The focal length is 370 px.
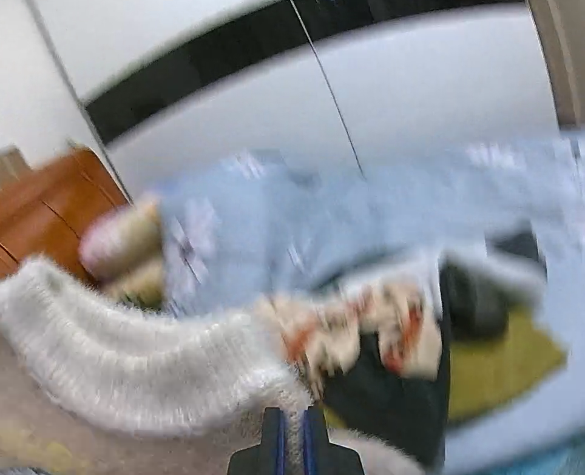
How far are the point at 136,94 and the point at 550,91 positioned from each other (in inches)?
72.62

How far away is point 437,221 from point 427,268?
43.7 centimetres

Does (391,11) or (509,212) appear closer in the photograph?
(509,212)

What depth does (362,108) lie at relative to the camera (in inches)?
59.91

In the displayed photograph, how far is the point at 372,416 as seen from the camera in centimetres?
40.2

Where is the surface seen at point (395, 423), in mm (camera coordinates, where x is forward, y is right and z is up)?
(391, 124, -215)

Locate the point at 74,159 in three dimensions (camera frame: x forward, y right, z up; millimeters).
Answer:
(1194, -787, 327)

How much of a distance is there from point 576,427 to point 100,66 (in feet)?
6.158

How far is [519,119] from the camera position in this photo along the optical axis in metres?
1.406

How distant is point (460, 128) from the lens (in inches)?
58.51

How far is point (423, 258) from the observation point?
513 millimetres

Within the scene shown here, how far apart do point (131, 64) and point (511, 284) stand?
157.3 cm

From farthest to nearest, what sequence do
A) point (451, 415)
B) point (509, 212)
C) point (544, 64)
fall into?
1. point (544, 64)
2. point (509, 212)
3. point (451, 415)

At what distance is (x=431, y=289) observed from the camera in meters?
0.467

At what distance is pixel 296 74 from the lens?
58.01 inches

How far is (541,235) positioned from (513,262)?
0.872 ft

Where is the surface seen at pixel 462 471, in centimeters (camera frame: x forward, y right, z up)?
(37.0, 22.1, -28.5)

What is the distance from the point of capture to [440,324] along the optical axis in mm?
434

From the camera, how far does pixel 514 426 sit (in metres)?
0.367

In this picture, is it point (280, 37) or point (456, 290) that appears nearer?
point (456, 290)

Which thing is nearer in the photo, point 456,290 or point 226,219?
point 456,290

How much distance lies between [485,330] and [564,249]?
1.110 feet

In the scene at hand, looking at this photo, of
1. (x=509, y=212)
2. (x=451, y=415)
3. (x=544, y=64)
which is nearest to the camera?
(x=451, y=415)
